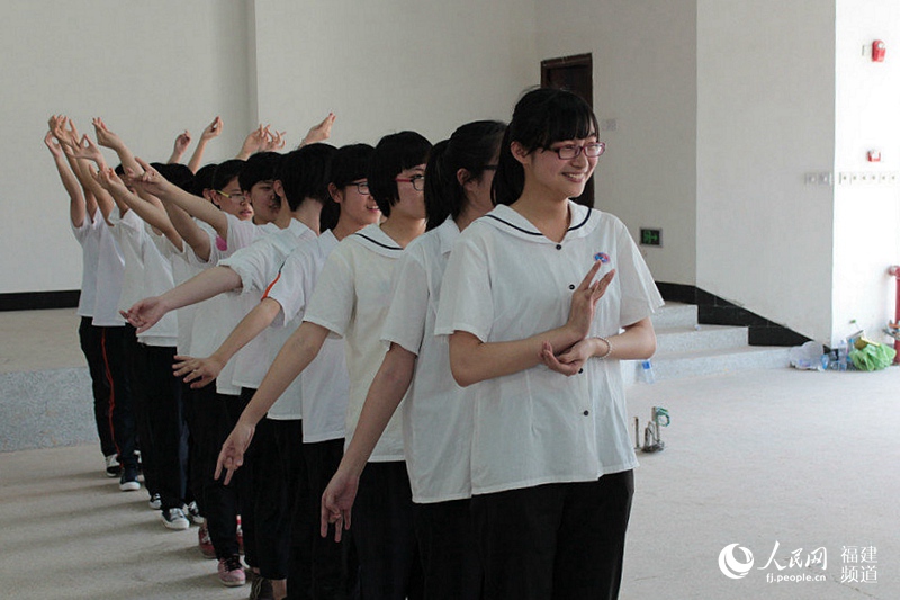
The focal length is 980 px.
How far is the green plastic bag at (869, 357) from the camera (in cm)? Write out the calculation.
Opposite edges: (851, 362), (895, 351)
Physical size ~ 36.3 cm
Apparent size = sqrt((895 - 851)**2 + (362 - 351)**2) = 45 px
Distance = focal length * physical size / apparent size = 980 * 36.3 / 45 = 790.5 cm
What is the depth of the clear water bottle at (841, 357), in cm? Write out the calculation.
Opposite edges: (841, 340), (841, 371)
Physical size ~ 25.3 cm
Apparent size = 371 - 340 = 31 px
Distance = focal length * physical size / apparent size = 980 * 25.3 / 31 = 799.8 cm
